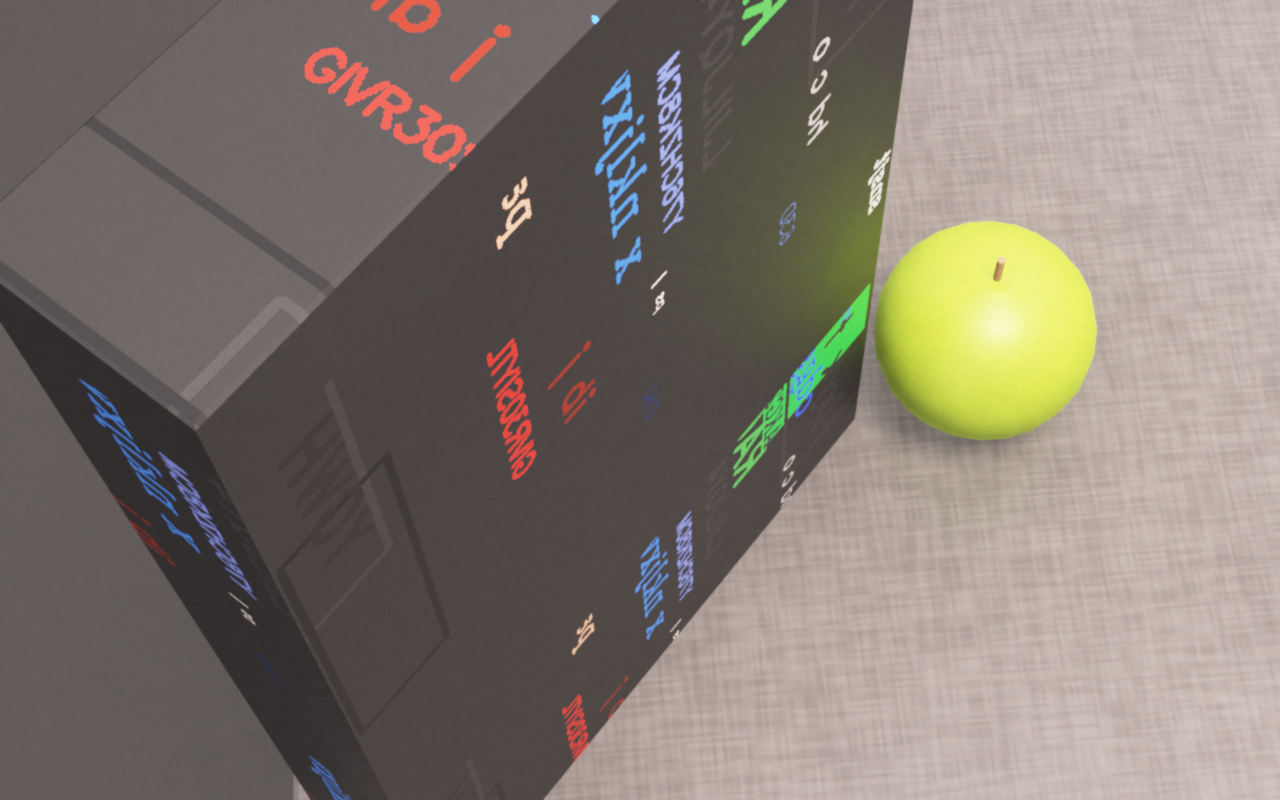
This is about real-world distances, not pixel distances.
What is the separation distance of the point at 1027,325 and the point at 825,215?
11.6cm

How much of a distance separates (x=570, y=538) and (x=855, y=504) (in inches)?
6.83

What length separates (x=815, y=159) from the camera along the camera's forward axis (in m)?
0.43

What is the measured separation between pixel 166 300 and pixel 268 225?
19mm

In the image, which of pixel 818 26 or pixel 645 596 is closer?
pixel 818 26

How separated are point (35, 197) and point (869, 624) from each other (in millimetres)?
339

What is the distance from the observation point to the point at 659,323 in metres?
0.41

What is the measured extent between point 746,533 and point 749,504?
0.062ft

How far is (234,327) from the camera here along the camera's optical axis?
0.928 ft

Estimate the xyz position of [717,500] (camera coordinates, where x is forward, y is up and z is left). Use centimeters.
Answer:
(52.8, -2.7, -2.1)

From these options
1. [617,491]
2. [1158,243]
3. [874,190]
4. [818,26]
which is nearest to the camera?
[818,26]

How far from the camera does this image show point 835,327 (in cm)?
52.8

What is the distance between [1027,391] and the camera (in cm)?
56.1

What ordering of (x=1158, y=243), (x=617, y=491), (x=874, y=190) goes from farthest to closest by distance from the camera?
1. (x=1158, y=243)
2. (x=874, y=190)
3. (x=617, y=491)

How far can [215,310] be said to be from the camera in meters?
0.28

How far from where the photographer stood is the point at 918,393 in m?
0.57

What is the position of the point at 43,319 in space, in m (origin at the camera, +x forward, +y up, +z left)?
(0.288, 0.012, 0.088)

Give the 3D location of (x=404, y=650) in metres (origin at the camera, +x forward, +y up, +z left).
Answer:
(0.395, -0.051, 0.048)

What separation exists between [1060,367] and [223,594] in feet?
0.92

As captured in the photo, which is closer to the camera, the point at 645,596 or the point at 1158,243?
the point at 645,596

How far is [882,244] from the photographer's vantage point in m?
0.64

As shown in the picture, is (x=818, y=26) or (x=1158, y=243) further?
(x=1158, y=243)

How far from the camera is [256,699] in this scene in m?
0.46
